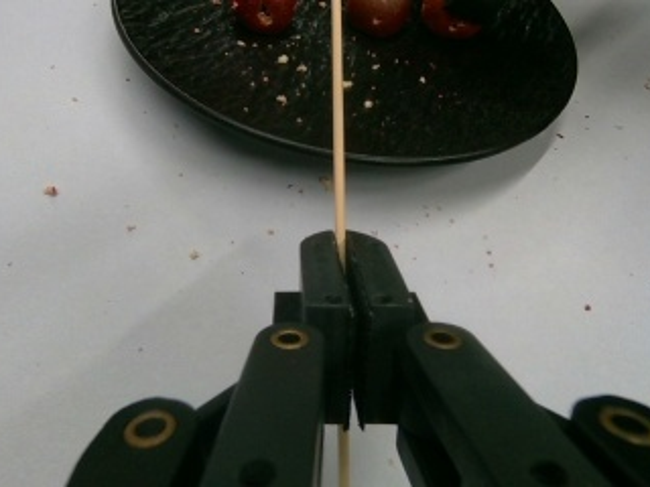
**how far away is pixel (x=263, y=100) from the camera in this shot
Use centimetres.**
16.5 cm

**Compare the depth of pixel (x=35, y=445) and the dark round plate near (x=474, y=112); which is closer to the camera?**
Pixel (x=35, y=445)

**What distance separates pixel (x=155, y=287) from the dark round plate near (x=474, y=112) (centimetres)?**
13.9 cm

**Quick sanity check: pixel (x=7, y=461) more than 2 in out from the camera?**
Yes

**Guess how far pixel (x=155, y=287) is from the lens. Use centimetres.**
13.4 cm

